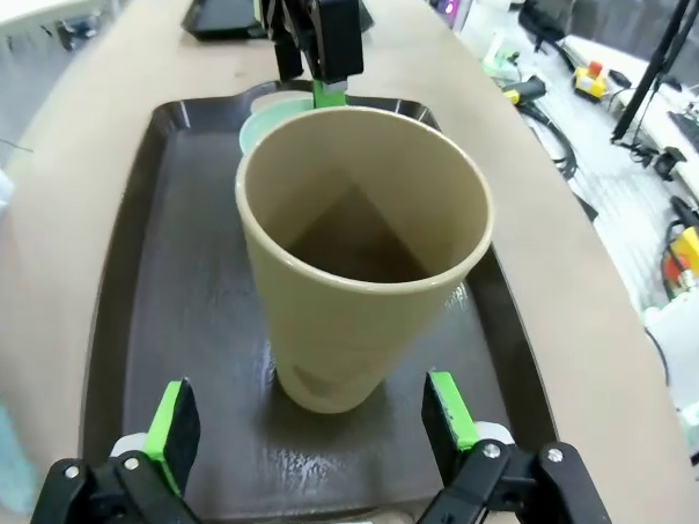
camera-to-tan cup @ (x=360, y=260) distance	22.1 centimeters
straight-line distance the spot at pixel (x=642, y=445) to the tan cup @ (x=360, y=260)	27.5 centimeters
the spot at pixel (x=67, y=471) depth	7.6 centimeters
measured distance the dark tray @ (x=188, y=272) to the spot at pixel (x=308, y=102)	17.3 centimeters
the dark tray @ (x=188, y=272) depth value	29.4 centimeters
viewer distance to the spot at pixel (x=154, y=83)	44.8 centimeters
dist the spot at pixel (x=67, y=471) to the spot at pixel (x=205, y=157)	33.5 centimeters
